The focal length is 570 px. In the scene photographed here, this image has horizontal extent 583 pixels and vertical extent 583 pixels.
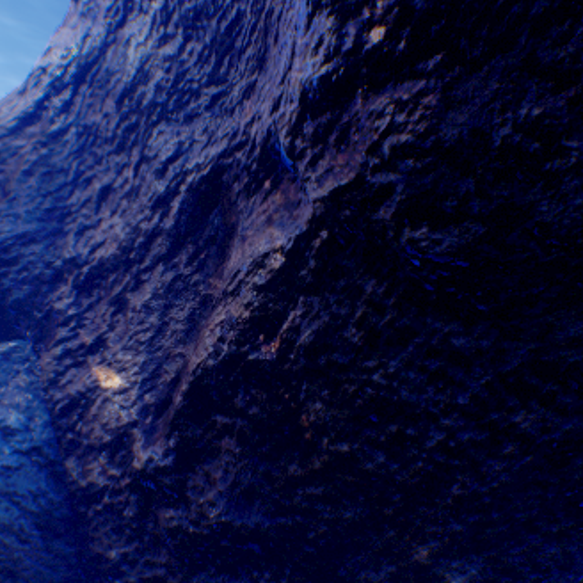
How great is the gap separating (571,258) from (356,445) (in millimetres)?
1145

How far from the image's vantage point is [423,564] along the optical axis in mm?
2541

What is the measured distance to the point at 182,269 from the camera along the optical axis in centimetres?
343

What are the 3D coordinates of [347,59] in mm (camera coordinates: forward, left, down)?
(2099, -191, -825)

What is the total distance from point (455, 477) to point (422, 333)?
614 mm

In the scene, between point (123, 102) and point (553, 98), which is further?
point (123, 102)

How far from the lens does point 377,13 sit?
1968mm

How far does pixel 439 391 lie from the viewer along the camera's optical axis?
2.29 m

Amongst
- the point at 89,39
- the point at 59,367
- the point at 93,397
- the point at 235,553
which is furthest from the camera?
the point at 89,39

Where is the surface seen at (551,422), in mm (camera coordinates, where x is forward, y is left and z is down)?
(2149, -944, 485)

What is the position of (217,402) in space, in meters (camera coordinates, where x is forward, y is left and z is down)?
(2.83, 0.38, 0.57)

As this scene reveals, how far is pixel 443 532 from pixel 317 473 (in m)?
0.59

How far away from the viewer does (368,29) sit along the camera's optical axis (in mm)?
2008

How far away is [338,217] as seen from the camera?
2.26m

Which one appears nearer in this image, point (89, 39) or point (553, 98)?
point (553, 98)

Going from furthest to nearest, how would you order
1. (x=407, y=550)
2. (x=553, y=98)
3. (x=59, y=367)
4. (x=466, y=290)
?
(x=59, y=367), (x=407, y=550), (x=466, y=290), (x=553, y=98)

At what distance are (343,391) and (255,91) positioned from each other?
5.44 feet

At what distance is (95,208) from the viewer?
13.6ft

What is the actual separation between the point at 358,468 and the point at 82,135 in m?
3.26

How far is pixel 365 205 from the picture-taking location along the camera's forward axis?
2150 mm

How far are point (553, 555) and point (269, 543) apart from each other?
4.20ft

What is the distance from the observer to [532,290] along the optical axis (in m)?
2.02

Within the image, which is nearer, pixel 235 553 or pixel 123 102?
pixel 235 553
